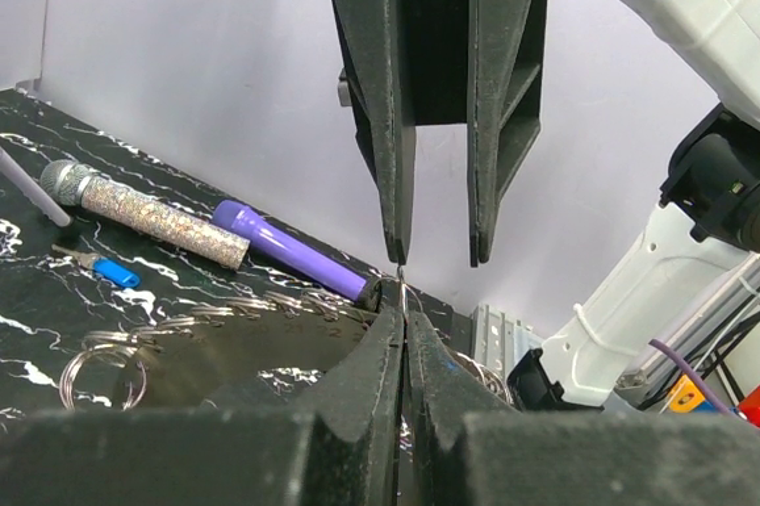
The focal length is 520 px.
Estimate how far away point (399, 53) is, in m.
0.155
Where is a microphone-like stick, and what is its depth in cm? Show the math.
Pixel: (74, 183)
Opposite edges: (137, 230), (150, 197)
Size in the image = √((150 − 137)² + (230 − 197)²) = 35 px
Actual size ≈ 4.1 cm
Depth = focal length × actual size ÷ size in the image = 520 × 4.1 ÷ 35 = 60.9 cm
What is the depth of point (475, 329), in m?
0.780
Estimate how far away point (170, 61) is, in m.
0.702
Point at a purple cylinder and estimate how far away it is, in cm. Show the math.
Pixel: (238, 218)
Opposite edges: (216, 207), (361, 291)
Size in the image = √((361 − 216)² + (291 − 207)²) = 168 px
Actual size ≈ 21.0 cm
Depth = focal length × actual size ÷ size in the image = 520 × 21.0 ÷ 168 = 65.0 cm
